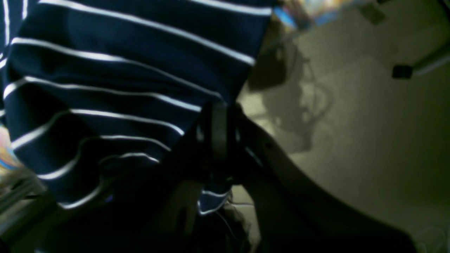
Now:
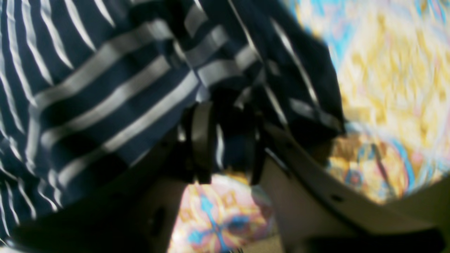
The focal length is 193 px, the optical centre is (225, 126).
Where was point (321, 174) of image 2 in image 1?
on the gripper
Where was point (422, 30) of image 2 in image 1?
out of view
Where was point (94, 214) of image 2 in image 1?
on the gripper
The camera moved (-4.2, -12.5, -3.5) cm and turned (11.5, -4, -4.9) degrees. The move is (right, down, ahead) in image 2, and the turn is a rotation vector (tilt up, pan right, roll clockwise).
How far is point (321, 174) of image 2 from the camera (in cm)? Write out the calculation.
Same point in image 1: it moves with the camera, so can't triangulate
Estimated depth ≈ 6.5 cm
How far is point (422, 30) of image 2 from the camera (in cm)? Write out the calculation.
Same point in image 1: out of view, so can't triangulate
Estimated depth ≈ 14.9 cm
